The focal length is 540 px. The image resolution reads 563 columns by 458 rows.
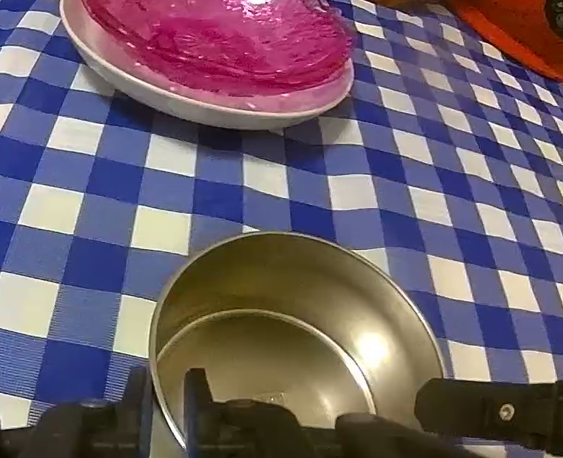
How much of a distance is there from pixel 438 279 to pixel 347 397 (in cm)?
11.2

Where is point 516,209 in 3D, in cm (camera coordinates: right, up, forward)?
(17.3, 1.5, 36.5)

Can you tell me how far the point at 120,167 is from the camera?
0.273m

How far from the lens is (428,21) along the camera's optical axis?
536 mm

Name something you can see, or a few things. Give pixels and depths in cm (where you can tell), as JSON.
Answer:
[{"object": "pink glass dishes", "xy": [215, 16]}, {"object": "white plate", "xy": [111, 73], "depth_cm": 27.0}]

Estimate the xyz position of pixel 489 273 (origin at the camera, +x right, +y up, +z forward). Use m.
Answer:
(0.128, -0.026, 0.311)

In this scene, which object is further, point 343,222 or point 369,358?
point 343,222

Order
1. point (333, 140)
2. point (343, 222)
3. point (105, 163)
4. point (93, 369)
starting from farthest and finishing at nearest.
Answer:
1. point (333, 140)
2. point (343, 222)
3. point (105, 163)
4. point (93, 369)

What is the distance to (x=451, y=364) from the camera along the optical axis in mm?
257

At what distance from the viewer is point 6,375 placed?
0.181 metres

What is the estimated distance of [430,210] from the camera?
33.0cm

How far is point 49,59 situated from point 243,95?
133mm

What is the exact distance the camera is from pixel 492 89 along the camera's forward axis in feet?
1.586

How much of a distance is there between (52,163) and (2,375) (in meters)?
0.120

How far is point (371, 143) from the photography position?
35.6 cm

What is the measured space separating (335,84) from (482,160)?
13.7 cm

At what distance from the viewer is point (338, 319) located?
21.7 cm
